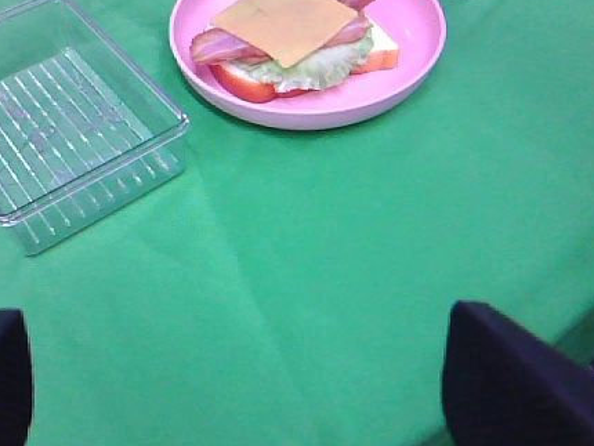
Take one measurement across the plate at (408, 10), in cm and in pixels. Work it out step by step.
Actual size ≈ 20.6 cm
Edge pixels: (170, 35), (445, 35)
Size in the image = 445 − 170 = 275 px
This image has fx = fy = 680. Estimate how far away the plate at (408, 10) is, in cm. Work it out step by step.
Depth = focal length × actual size ÷ size in the image = 680 × 20.6 ÷ 275 = 50.9 cm
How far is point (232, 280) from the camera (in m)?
0.413
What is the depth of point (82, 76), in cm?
54.0
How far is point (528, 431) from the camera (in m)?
0.092
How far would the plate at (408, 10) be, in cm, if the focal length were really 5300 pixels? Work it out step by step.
Depth = focal length × actual size ÷ size in the image = 5300 × 20.6 ÷ 275 = 397.0 cm
